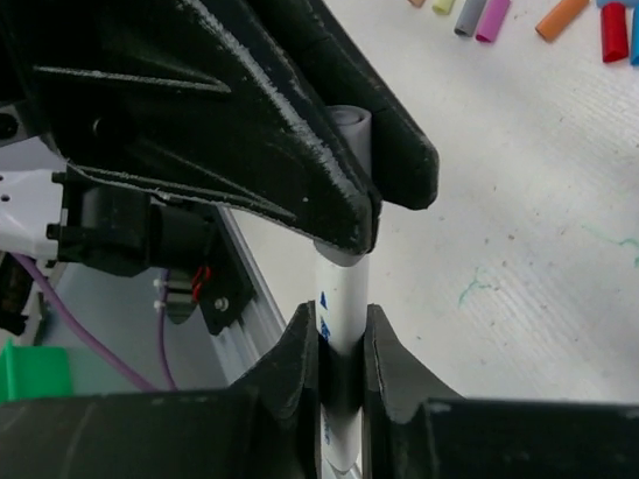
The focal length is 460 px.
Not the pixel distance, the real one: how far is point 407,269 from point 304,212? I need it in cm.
24.2 centimeters.
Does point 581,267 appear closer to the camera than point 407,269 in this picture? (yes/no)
Yes.
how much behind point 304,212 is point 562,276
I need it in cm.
15.7 centimeters.
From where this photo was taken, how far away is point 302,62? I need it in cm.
8.6 centimeters.
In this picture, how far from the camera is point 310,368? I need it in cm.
9.3 centimeters.
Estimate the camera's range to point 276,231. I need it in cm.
43.2 centimeters.
